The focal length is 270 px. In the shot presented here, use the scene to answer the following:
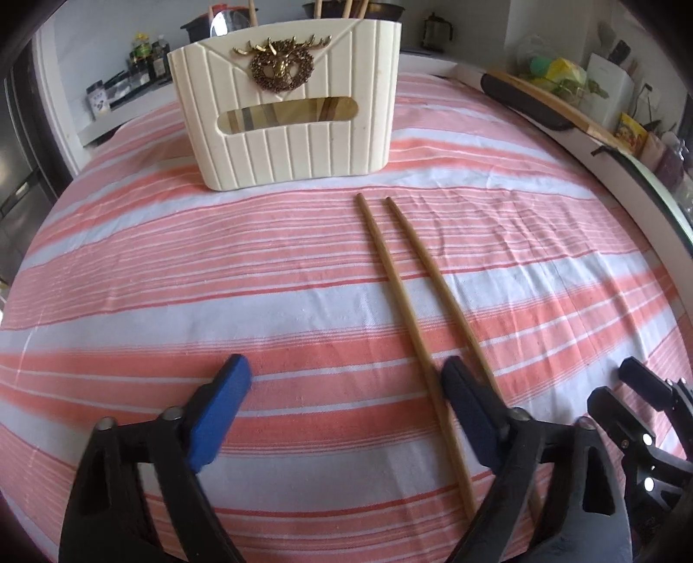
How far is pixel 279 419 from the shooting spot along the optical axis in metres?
0.10

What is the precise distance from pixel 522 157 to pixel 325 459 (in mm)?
348

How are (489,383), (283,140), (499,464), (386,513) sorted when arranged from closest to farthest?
(499,464), (386,513), (489,383), (283,140)

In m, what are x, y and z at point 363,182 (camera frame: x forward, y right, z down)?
(0.189, 0.014, -0.078)

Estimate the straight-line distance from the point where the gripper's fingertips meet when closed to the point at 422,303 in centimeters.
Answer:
4.8

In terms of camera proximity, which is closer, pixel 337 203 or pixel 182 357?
pixel 182 357

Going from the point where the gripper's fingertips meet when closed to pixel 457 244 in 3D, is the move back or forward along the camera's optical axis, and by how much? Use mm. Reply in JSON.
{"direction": "forward", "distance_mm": 25}

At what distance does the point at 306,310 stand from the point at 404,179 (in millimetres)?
132

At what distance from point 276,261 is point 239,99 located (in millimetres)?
109

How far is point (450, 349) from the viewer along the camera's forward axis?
11.8cm

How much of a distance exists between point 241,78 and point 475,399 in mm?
200

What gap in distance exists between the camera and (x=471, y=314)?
0.13 metres

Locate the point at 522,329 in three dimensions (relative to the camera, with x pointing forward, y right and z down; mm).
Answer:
(123, 98, 24)

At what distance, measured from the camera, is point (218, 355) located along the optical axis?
114mm

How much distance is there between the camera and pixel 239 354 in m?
0.12

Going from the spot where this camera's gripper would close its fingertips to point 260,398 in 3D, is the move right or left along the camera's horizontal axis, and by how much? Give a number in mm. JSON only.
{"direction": "left", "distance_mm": 36}

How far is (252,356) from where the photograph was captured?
11.5 centimetres

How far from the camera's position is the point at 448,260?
5.83 inches

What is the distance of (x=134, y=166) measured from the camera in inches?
9.04

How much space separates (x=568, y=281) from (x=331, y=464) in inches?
7.42

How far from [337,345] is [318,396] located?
0.03m

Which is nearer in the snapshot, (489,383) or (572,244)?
(489,383)

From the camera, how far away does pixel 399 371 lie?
11.3 centimetres

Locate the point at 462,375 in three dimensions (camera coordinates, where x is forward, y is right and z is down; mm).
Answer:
(90, 45, 34)

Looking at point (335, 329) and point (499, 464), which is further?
point (335, 329)

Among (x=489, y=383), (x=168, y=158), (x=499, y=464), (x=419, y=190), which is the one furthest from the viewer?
(x=168, y=158)

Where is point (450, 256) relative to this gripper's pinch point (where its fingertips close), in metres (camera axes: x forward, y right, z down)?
(0.020, 0.064, -0.053)
